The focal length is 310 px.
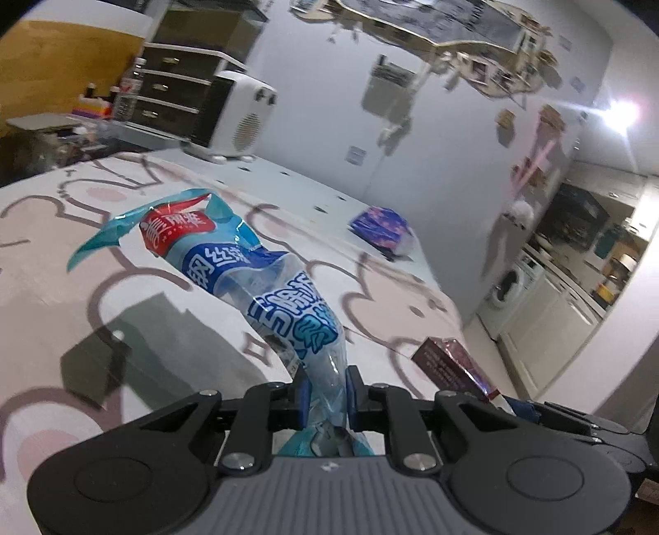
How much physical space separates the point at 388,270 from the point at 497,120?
0.757 meters

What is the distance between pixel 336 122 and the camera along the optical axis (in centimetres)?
86.7

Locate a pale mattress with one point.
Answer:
(314,193)

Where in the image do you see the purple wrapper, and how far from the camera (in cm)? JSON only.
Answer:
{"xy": [380, 227], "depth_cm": 59.3}

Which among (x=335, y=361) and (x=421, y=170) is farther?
(x=421, y=170)

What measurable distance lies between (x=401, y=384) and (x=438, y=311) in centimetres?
21.7

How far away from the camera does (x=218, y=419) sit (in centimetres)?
8.4

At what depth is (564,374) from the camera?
1516 mm

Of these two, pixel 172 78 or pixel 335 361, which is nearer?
pixel 335 361

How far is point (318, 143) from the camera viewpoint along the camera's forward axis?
909 millimetres

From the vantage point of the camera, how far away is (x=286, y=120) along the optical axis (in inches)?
34.78

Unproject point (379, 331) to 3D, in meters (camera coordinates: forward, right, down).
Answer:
(0.343, 0.057, 0.035)

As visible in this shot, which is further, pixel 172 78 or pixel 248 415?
pixel 172 78

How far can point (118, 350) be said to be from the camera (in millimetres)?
173

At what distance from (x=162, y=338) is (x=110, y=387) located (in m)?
0.060

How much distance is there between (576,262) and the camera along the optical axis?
225.9 centimetres

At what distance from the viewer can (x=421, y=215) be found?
3.175 ft

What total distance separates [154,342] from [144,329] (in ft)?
0.049

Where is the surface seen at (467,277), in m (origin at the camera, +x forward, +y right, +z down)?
(1.040, 0.506, -0.084)
